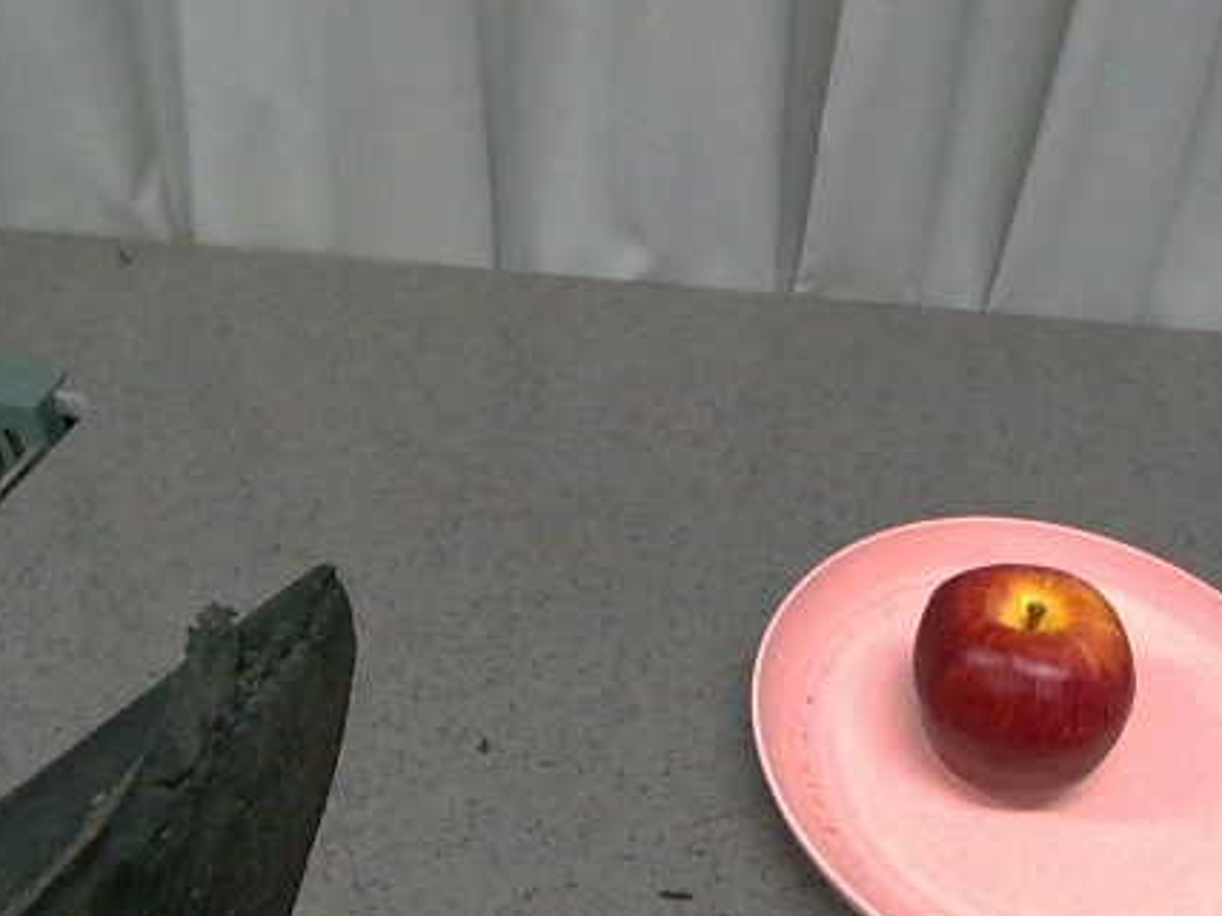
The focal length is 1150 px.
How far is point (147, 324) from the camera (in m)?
0.678
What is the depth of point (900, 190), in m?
0.707
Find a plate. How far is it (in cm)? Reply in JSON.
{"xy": [1177, 891], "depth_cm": 39.4}
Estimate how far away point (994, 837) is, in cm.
40.8
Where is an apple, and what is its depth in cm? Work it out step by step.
Position in the image: (1023, 662)
Edge pixels: (1024, 565), (1024, 802)
Apparent size = 802 - 565 = 237 px
Physical size ≈ 8.3 cm
Depth = focal length * physical size / apparent size = 1150 * 8.3 / 237 = 40.3 cm
